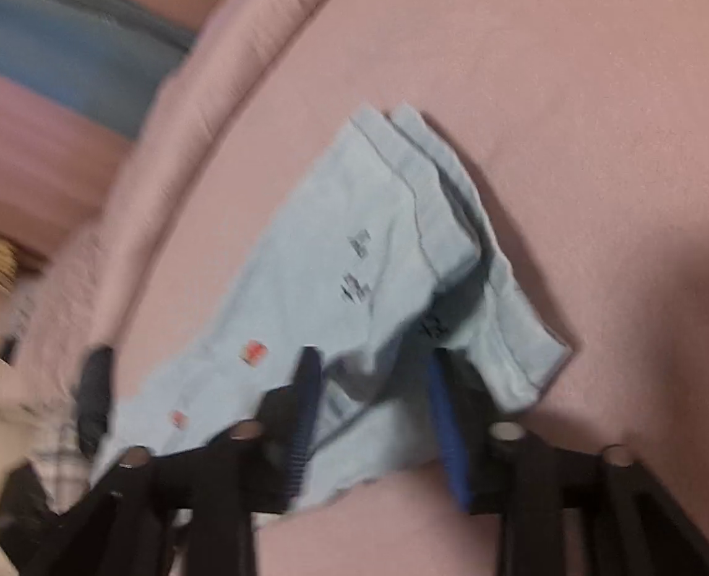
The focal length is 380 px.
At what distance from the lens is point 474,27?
0.577ft

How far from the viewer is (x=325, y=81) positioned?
1.001 feet

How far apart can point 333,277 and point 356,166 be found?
6.6 cm

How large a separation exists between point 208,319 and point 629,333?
0.317 metres

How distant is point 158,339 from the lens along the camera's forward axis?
48.1 cm

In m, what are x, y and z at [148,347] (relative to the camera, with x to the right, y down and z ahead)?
(-0.315, 0.094, 0.517)

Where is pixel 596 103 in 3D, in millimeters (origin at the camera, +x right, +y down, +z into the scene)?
(92, -69, 111)

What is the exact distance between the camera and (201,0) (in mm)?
865

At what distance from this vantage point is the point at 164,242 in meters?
0.613

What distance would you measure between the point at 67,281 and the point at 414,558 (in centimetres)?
138.2

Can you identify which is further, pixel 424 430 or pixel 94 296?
pixel 94 296

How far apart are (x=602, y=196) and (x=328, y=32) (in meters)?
0.375

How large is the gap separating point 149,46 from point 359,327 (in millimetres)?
1197

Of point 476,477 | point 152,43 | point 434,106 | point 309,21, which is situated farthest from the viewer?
point 152,43

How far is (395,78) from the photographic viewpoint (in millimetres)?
221

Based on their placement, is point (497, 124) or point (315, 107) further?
point (315, 107)

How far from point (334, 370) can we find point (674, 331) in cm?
14.0

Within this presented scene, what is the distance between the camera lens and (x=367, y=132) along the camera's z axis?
21.4 centimetres

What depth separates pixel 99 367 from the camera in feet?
2.240

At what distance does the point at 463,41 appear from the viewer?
7.11 inches

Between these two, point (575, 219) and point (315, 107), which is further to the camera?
point (315, 107)

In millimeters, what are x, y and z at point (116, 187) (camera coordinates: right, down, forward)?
(-859, -341, 1131)

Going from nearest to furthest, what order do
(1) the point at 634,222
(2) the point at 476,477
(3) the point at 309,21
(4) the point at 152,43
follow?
(2) the point at 476,477 < (1) the point at 634,222 < (3) the point at 309,21 < (4) the point at 152,43
